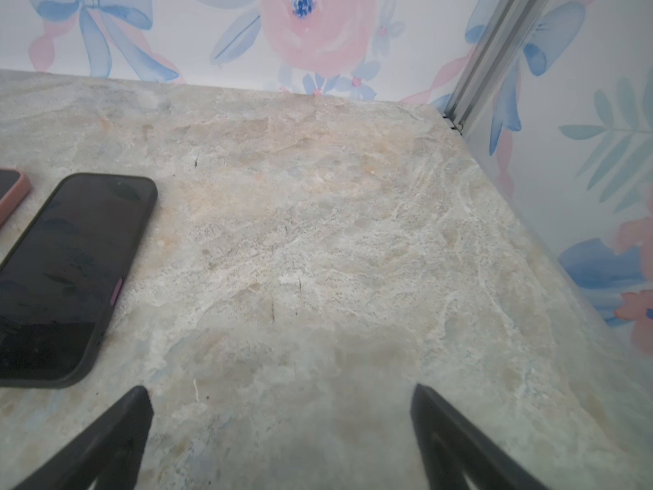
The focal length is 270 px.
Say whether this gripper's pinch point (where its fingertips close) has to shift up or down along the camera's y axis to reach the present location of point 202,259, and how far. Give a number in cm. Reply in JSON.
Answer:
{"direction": "up", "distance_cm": 4.1}

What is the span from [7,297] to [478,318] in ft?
1.00

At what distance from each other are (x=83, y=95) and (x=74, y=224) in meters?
0.21

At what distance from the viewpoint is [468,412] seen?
0.560 ft

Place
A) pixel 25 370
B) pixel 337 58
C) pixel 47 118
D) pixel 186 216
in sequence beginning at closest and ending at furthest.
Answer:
pixel 25 370 < pixel 186 216 < pixel 47 118 < pixel 337 58

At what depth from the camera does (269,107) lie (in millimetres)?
339

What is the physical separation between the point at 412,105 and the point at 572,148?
183mm

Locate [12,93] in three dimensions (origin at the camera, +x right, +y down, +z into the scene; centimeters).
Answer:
(-35.7, -16.4, 25.8)

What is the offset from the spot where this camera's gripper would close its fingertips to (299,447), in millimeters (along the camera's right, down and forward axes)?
(3, 45, 45)

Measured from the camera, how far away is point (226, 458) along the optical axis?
0.415 feet

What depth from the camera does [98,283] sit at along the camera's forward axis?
0.15 meters

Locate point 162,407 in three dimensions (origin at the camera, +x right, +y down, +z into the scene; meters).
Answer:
(-0.086, 0.080, 0.131)

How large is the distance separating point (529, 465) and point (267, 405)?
140mm

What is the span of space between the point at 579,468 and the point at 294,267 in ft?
0.61

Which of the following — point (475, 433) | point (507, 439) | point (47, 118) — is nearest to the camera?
point (475, 433)

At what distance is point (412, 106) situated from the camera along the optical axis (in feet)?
1.36

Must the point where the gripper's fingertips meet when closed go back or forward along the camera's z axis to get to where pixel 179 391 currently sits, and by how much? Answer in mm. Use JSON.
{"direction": "forward", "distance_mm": 45}

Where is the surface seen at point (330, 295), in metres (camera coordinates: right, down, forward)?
(0.001, 0.033, 0.195)

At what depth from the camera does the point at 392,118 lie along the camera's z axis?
38.1 cm

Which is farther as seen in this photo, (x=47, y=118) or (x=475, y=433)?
(x=47, y=118)

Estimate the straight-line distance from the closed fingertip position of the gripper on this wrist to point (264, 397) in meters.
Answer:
0.06

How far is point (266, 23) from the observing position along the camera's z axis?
33.3 cm

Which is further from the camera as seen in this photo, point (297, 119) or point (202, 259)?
point (297, 119)

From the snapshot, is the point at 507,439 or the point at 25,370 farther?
the point at 507,439

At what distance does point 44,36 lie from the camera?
0.29m

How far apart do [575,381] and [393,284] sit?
119 millimetres

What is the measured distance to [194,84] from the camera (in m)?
0.34
